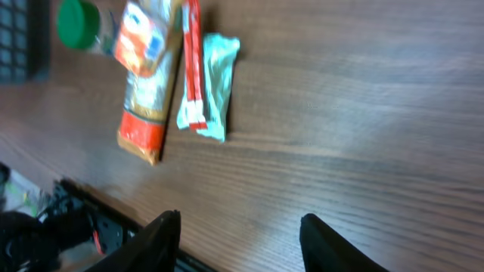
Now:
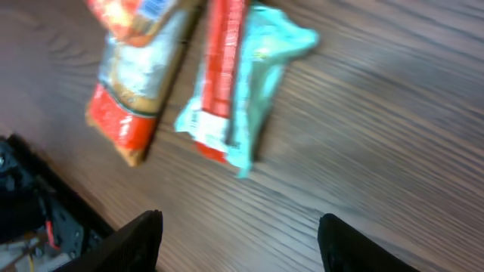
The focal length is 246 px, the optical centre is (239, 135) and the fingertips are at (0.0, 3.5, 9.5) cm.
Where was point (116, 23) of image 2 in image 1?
[132, 64]
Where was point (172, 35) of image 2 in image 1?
[166, 68]
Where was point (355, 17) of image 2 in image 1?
[263, 30]
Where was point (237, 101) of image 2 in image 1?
[207, 90]
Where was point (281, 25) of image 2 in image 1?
[220, 41]
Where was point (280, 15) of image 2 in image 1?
[219, 37]
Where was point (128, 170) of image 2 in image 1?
[151, 172]
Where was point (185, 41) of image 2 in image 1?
[175, 72]
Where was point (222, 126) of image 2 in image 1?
[202, 108]
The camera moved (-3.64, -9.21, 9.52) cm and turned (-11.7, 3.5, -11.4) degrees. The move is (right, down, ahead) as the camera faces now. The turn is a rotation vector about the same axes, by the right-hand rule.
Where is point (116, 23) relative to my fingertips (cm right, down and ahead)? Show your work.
Same point in image 1: (132, 64)
Lens distortion: small
Corrected for the turn = (132, 64) rotated by (11.7, -3.5, 11.4) degrees = (126, -22)
Shift in y = -22 − 23 = -45 px
Pixels from centre = -22 − 135 = -157 px
Depth = (focal length × move down − pixels from centre × move ahead) / shift = (246 × (-9.21) − (-157) × 9.52) / (-45) = (-2265.66 − (-1494.64)) / (-45) = -771.02 / (-45) = 17.1 cm
Right of the camera ≈ -8.7 cm
Down from the camera ≈ -7.8 cm
Offset = (right, down, depth) − fingertips = (-8.7, -7.8, 17.1) − (0.0, 3.5, 9.5) = (-8.7, -11.3, 7.6) cm
Between the fingers? no
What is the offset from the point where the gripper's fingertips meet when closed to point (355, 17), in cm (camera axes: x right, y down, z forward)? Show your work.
Same point in image 1: (263, 30)
Lens distortion: small
Corrected for the turn = (263, 30) rotated by (11.7, -3.5, 11.4) degrees = (278, -28)
Shift in x = 278 − 355 = -77 px
Pixels from centre = 278 − 239 = 39 px
Depth = (focal length × move right − pixels from centre × move ahead) / shift = (246 × (-3.64) − 39 × 9.52) / (-77) = (-895.44 − 371.28) / (-77) = -1266.72 / (-77) = 16.5 cm
Right of the camera = (x − centre x) × depth / focal length = (355 − 239) × 16.5 / 246 = 7.8 cm
Down from the camera = (y − centre y) × depth / focal length = (17 − 135) × 16.5 / 246 = -7.9 cm
Offset = (right, down, depth) − fingertips = (7.8, -7.9, 16.5) − (0.0, 3.5, 9.5) = (7.8, -11.4, 7.0) cm
Between the fingers? no
